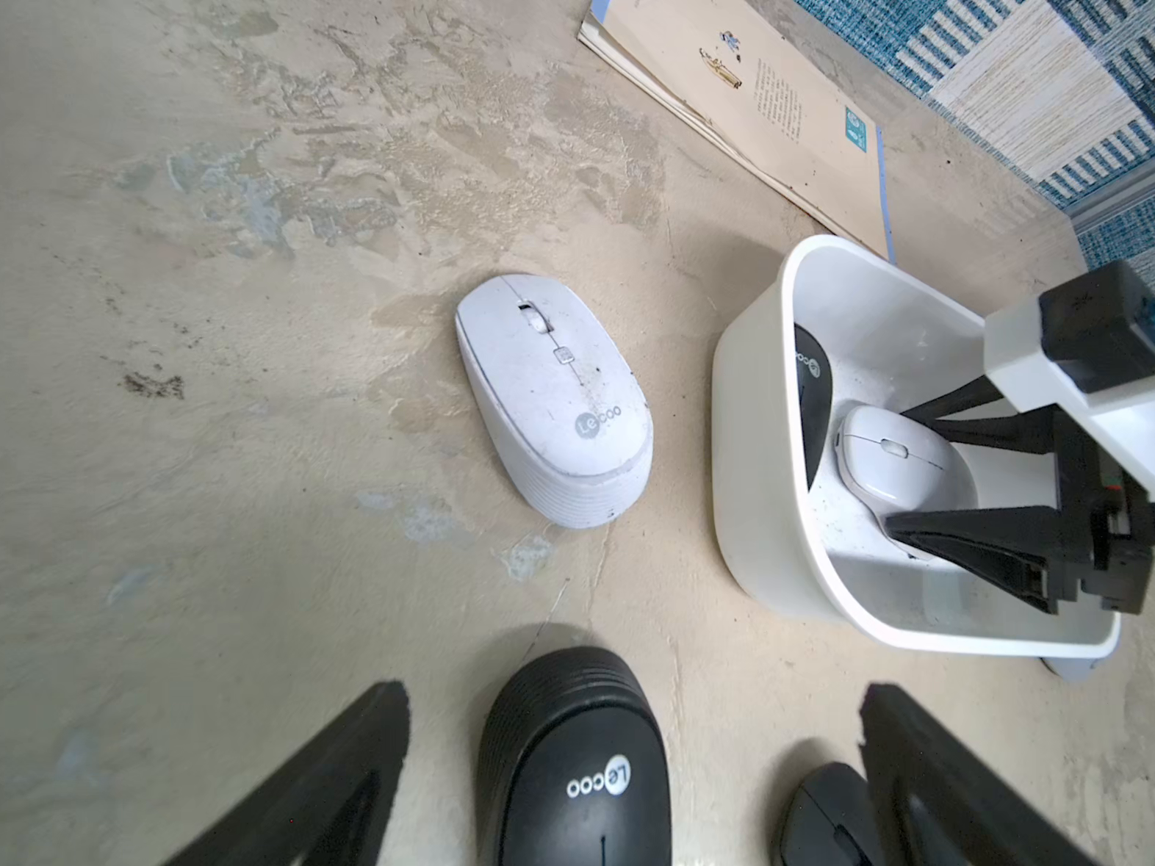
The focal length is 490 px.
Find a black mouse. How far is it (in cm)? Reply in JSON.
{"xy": [572, 766], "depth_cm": 13.9}
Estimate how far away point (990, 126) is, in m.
0.597
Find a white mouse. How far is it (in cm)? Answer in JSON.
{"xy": [901, 466], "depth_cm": 27.1}
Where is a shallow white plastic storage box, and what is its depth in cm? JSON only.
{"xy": [807, 552], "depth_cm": 16.3}
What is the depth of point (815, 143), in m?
0.369
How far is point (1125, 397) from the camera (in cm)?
17.4
